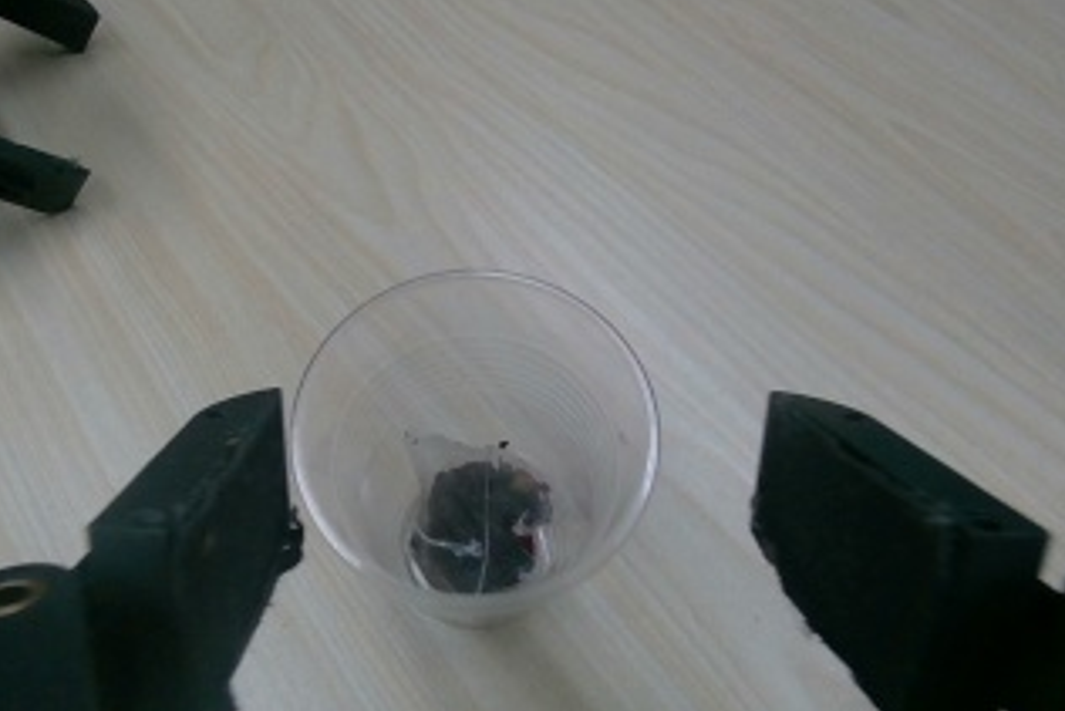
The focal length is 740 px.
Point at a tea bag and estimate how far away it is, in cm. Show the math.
Location: (480, 513)
Opposite edges: (412, 513), (551, 513)
Apparent size = 551 - 412 = 139 px
Actual size ≈ 4.3 cm
Distance from the camera = focal length × actual size / apparent size = 740 × 4.3 / 139 = 22.9 cm
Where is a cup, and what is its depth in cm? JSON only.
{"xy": [544, 446], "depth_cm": 23.8}
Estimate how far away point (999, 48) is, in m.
0.312
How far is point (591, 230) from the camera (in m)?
0.277
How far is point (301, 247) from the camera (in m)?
0.278
